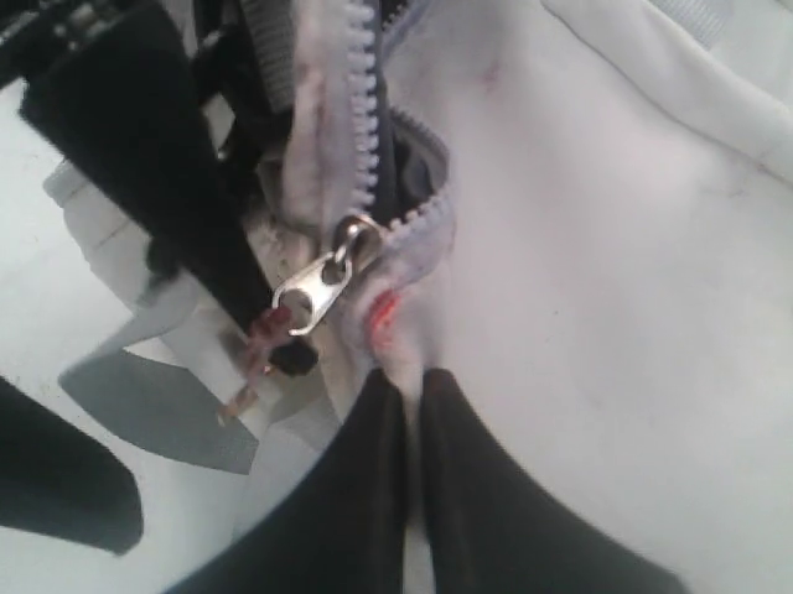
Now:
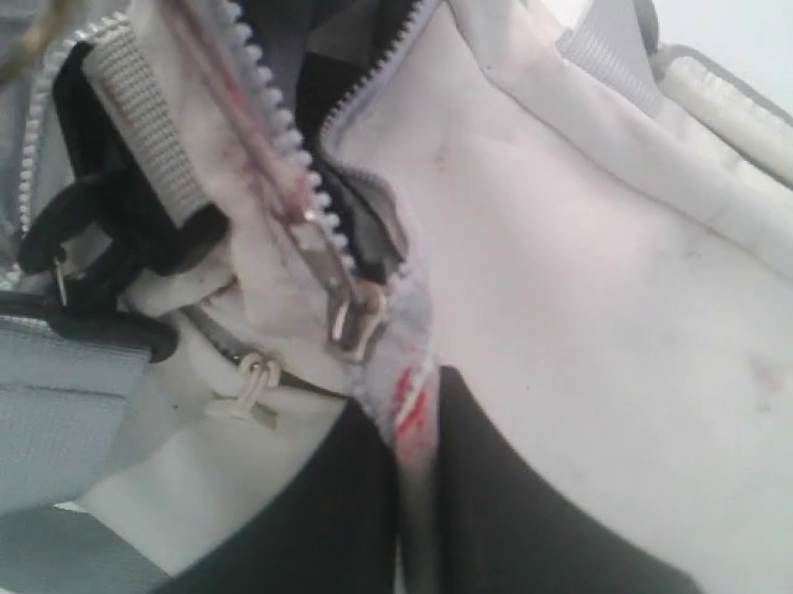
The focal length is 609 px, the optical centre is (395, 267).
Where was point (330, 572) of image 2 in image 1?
on the gripper
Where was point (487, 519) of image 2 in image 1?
on the gripper
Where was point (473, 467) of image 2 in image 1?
on the gripper
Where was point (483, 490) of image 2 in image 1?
on the gripper
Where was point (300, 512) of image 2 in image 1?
on the gripper
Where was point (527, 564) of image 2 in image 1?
on the gripper
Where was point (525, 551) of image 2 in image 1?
on the gripper
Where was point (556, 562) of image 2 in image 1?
on the gripper
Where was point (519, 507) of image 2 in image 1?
on the gripper
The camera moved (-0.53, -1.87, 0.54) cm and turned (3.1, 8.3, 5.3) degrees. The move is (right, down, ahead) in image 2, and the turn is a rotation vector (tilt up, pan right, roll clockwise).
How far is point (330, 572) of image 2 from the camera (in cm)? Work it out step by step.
Same point in image 1: it moves with the camera, so can't triangulate
Estimated depth: about 6.2 cm
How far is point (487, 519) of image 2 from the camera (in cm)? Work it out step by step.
Same point in image 1: it moves with the camera, so can't triangulate
Estimated depth: about 7.0 cm
